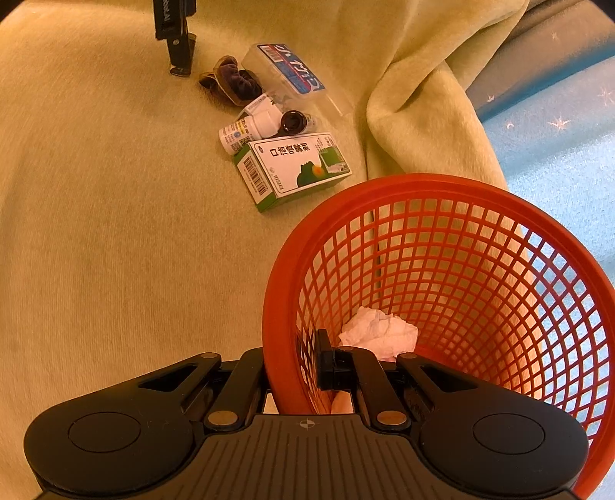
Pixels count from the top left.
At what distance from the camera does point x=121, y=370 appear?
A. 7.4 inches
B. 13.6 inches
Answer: A.
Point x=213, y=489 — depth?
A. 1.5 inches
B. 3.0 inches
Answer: A.
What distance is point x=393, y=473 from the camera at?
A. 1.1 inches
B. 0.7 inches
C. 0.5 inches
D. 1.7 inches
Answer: D.
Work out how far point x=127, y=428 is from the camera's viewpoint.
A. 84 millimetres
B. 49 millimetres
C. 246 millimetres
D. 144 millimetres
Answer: B.
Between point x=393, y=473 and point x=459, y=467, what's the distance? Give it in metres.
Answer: 0.013 metres
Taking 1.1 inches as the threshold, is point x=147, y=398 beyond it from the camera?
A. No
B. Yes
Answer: B.
